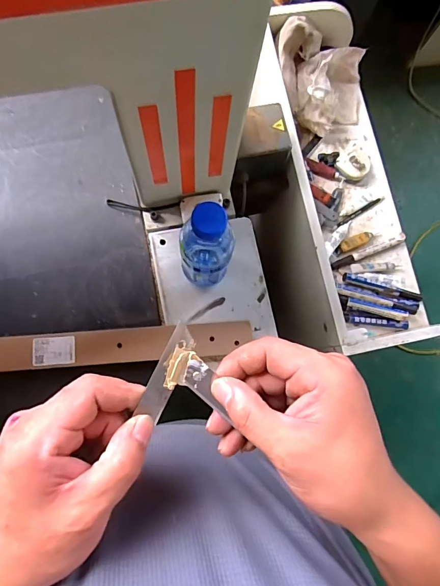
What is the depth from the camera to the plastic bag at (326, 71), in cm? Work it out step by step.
Edges: (310, 21), (310, 132)
Physical size across the view ≈ 22.4 cm
Apparent size = 132 − 21 = 111 px
Focal length ≈ 390 px
Depth = focal length × physical size / apparent size = 390 × 22.4 / 111 = 78.7 cm
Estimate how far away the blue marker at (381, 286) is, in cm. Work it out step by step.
Edges: (343, 275), (422, 300)
Physical size across the view ≈ 16.2 cm
Apparent size = √((422 − 343)² + (300 − 275)²) = 83 px
Depth = focal length × physical size / apparent size = 390 × 16.2 / 83 = 76.1 cm
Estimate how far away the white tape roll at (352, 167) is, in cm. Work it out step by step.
Edges: (334, 165), (371, 165)
Physical size across the view ≈ 7.5 cm
Apparent size = 371 − 334 = 37 px
Depth = focal length × physical size / apparent size = 390 × 7.5 / 37 = 79.1 cm
